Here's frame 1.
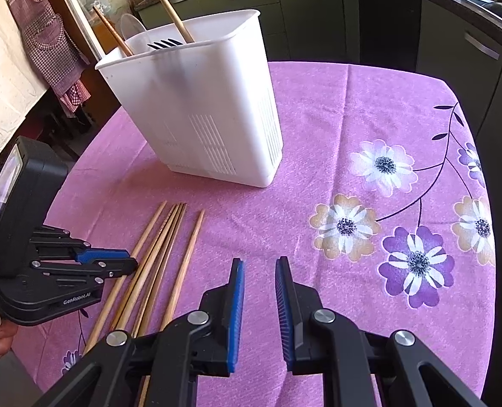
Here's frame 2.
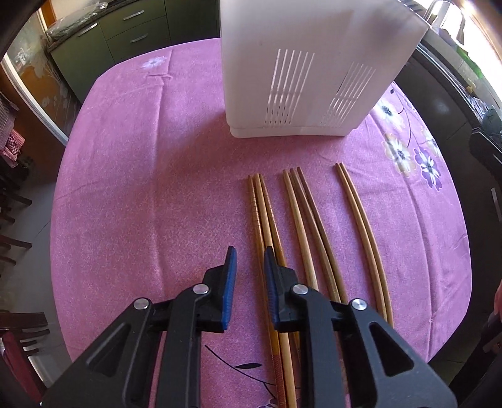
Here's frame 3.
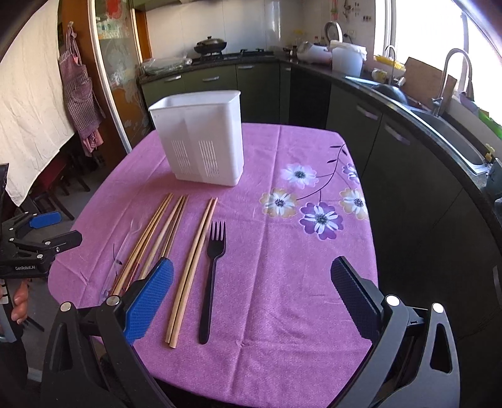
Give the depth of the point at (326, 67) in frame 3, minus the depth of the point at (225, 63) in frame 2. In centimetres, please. 93.1 cm
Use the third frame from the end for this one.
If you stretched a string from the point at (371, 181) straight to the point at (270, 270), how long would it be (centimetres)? approx. 13.0 cm
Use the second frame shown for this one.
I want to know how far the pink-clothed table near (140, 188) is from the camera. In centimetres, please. approx. 15.4 cm
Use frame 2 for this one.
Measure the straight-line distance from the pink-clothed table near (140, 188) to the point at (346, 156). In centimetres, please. approx. 20.3 cm
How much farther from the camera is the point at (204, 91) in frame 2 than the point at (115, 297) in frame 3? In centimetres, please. 13.2 cm
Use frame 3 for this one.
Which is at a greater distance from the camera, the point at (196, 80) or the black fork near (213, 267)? the point at (196, 80)
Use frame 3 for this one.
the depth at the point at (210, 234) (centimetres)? approx. 29.6 cm
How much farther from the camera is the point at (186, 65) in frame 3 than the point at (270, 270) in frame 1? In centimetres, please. 113.0 cm
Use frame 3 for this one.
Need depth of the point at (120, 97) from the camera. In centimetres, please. approx. 104.4 cm
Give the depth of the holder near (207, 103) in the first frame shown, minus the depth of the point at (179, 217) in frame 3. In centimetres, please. -14.1 cm
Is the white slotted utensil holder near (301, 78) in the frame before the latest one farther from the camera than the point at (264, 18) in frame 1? no
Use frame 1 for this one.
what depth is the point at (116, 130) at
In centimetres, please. approx. 40.7 cm
